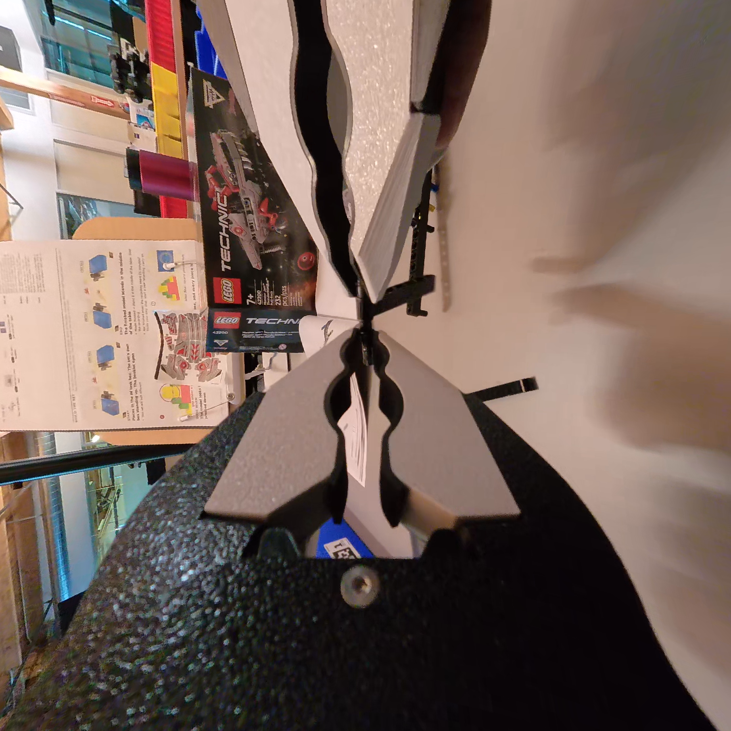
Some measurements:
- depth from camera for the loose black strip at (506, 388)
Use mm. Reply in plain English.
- Relative to the camera, the loose black strip at (506, 388) sits at a depth of 198mm.
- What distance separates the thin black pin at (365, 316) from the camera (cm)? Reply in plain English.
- The distance from the camera to the thin black pin at (365, 316) is 13.9cm.
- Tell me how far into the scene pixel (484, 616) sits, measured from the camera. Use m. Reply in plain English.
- Pixel (484, 616) appears at a camera distance of 0.047m.
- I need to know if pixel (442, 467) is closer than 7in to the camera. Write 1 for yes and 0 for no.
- 1
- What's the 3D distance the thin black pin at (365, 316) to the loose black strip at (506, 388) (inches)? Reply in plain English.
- The vector from the thin black pin at (365, 316) to the loose black strip at (506, 388) has a length of 4.4in.
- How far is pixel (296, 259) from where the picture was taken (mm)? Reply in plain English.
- Looking through the camera, pixel (296, 259) is about 422mm away.
